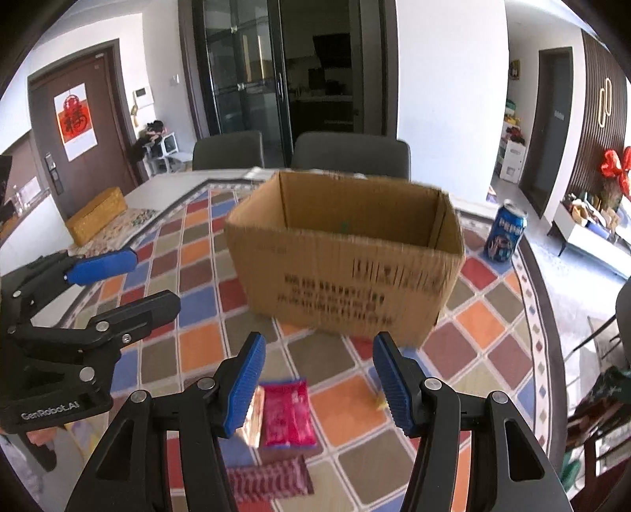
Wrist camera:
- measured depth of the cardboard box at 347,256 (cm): 20
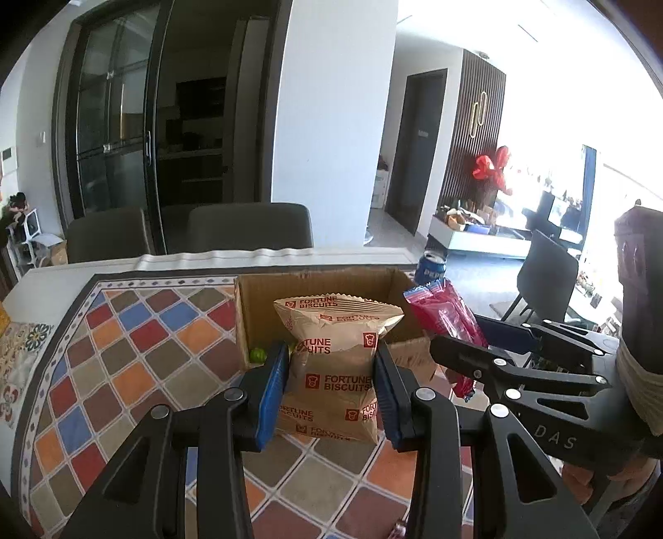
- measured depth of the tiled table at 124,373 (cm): 30
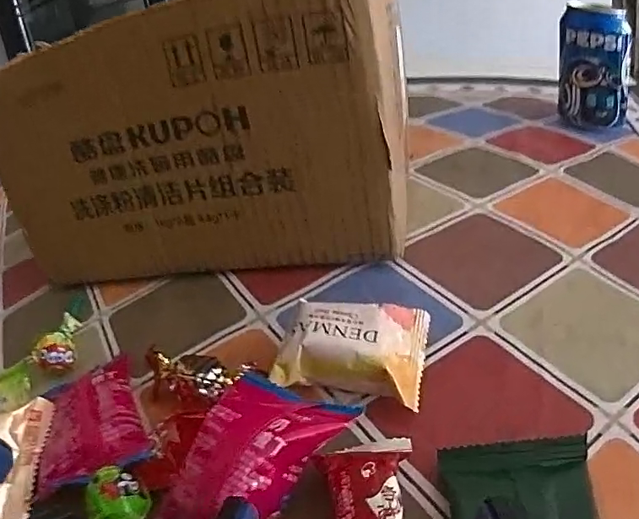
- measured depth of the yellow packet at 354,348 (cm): 19
